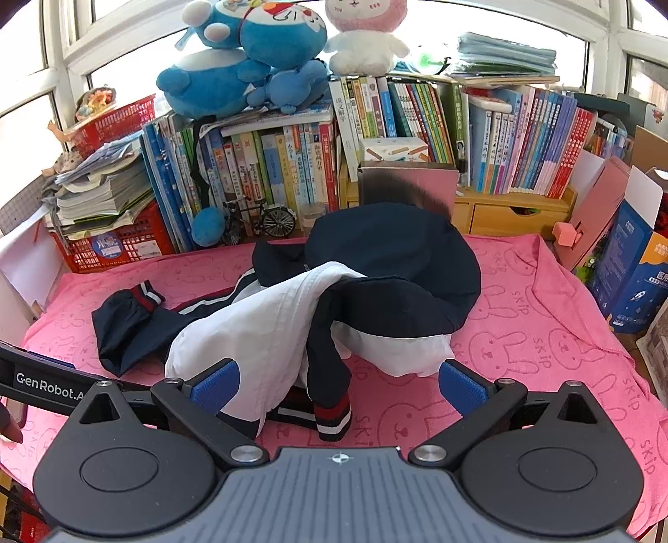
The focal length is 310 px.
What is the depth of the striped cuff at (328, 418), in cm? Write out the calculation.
Actual span ~ 3.8 cm
Endpoints: (315, 421), (352, 414)
Apparent span = sqrt((352 - 315)**2 + (421 - 414)**2) = 38 px
Distance = focal length * actual span / apparent span = 310 * 3.8 / 38 = 31.0 cm
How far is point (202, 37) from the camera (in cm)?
36.1
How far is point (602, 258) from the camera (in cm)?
40.2
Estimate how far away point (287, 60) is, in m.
0.41
